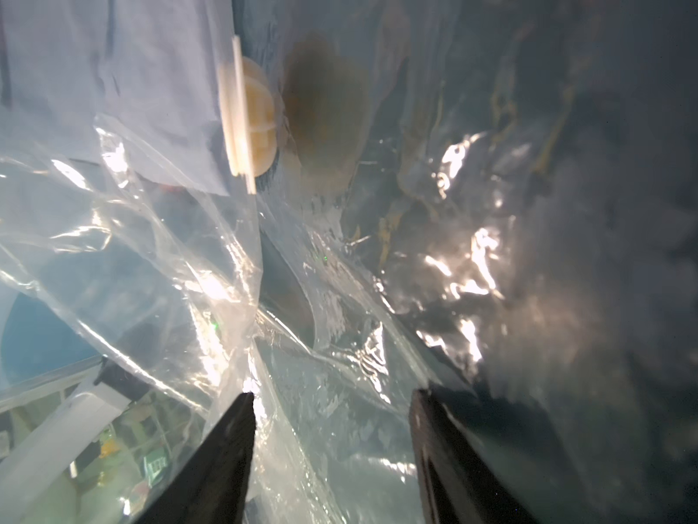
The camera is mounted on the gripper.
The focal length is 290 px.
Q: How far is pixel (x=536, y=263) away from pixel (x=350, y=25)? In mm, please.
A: 68 mm
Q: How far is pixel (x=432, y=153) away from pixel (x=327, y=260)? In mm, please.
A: 63 mm
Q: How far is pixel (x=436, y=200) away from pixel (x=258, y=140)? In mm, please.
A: 72 mm
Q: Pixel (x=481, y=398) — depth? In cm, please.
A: 7.7 cm
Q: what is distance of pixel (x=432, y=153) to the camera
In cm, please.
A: 6.7 cm
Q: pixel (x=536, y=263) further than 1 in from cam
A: yes
